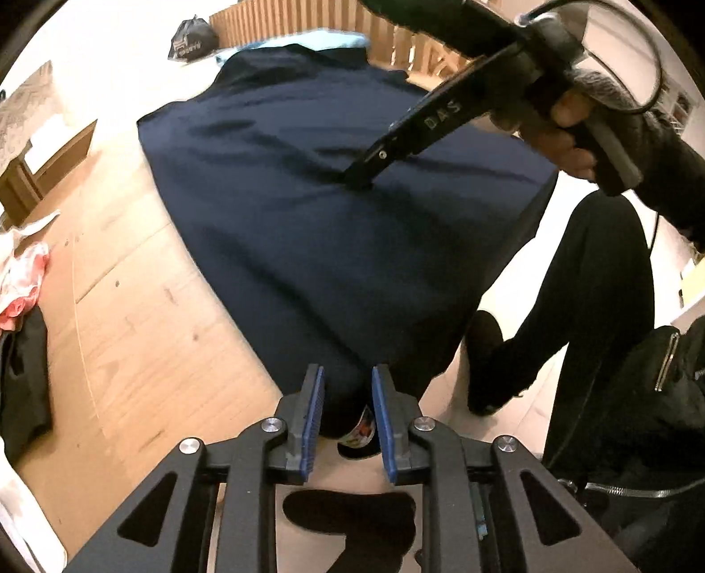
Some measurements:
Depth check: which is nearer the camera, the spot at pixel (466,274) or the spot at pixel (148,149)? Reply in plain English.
It's the spot at pixel (466,274).

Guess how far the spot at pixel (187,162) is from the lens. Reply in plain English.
9.4 inches, roughly.

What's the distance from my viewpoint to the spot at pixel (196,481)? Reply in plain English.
The spot at pixel (196,481) sits about 2.0 inches away.

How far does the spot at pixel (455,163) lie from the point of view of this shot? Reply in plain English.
It's 9.9 inches away.

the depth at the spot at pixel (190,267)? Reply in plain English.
Maybe 6.7 inches.

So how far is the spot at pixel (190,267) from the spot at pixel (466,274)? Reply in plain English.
Best guess: 7.5 inches.

